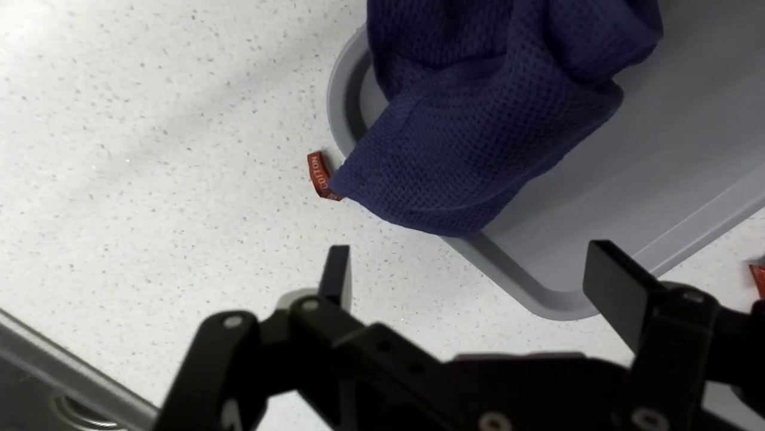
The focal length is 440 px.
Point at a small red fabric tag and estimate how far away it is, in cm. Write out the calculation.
Pixel: (317, 169)
Endpoints: (310, 154), (331, 199)
Size in the image = √((331 - 310)² + (199 - 154)²) = 50 px
True size ≈ 3.6 cm
Depth = focal length · true size / size in the image = 440 · 3.6 / 50 = 31.7 cm
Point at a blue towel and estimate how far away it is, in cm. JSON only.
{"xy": [471, 147], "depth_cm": 22.4}
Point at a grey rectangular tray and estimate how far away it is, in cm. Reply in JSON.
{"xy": [657, 184], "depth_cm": 32.8}
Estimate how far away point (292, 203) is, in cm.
31.1
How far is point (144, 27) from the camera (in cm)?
24.6
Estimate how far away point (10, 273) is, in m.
0.320
